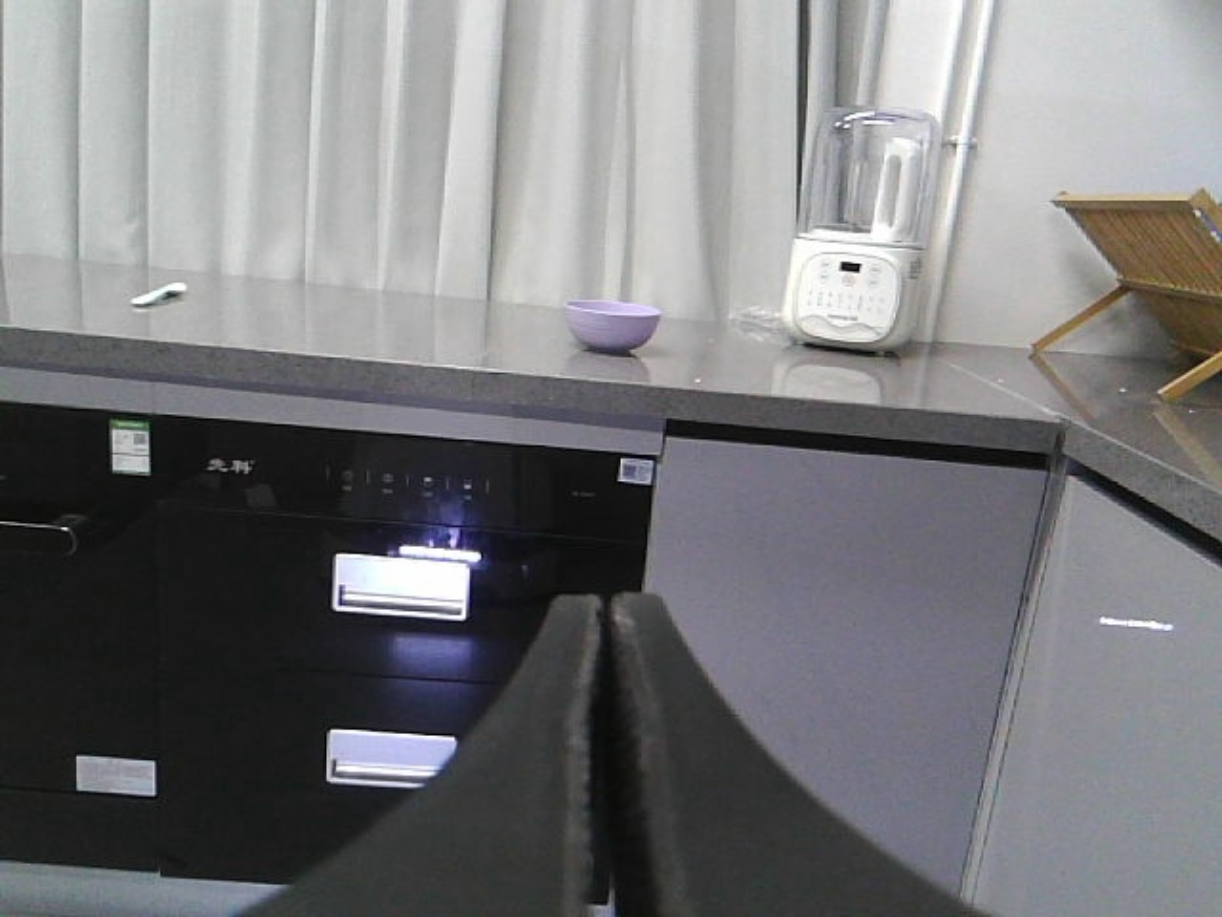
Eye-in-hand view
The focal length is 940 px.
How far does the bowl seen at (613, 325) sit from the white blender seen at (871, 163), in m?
0.55 meters

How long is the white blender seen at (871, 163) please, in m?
0.36 meters

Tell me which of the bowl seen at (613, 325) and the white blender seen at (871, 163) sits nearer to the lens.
the bowl

